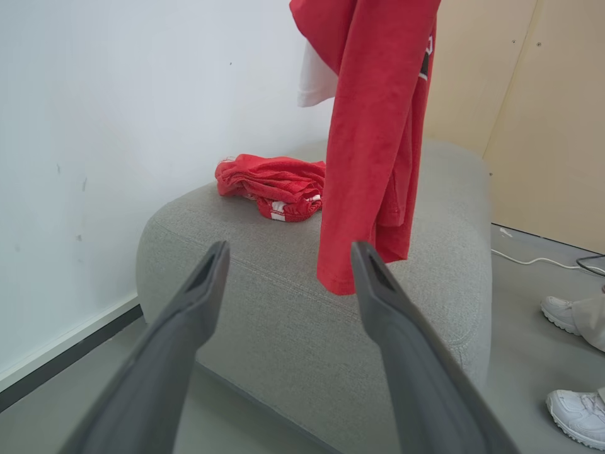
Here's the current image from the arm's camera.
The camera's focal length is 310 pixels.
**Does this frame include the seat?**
yes

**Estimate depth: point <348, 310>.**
It's roughly 38.0 centimetres from the lens.

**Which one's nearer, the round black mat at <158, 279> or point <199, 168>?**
This photo doesn't show any round black mat.

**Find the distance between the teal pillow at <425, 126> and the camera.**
There isn't a teal pillow in this view.

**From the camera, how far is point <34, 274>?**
It's about 48.5 centimetres away.

